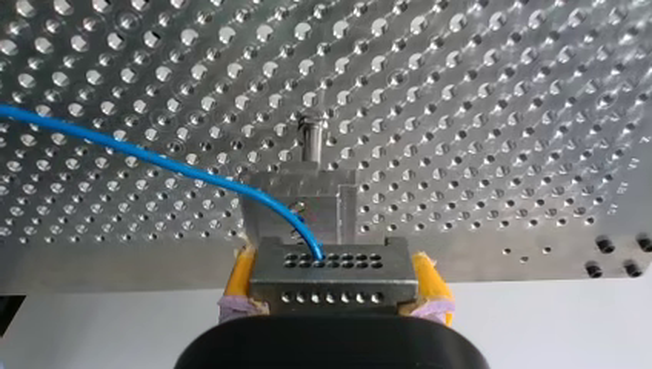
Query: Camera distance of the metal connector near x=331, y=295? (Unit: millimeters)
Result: 126 mm
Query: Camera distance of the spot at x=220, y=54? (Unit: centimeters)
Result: 25.2 cm
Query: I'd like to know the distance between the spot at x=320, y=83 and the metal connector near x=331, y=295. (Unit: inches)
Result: 6.5 in
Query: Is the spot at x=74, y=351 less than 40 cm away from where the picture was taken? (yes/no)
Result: no
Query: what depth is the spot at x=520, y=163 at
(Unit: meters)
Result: 0.299 m
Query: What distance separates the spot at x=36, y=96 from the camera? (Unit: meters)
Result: 0.271 m
